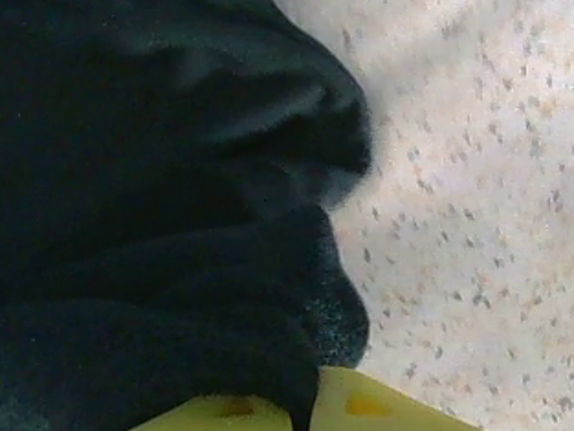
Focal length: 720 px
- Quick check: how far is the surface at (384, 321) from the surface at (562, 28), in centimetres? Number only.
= 10.1
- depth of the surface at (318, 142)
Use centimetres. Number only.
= 22.5
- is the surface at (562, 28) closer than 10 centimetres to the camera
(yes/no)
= No
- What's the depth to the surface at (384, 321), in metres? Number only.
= 0.221
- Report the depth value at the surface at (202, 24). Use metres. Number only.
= 0.231
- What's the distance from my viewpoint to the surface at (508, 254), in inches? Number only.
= 8.2
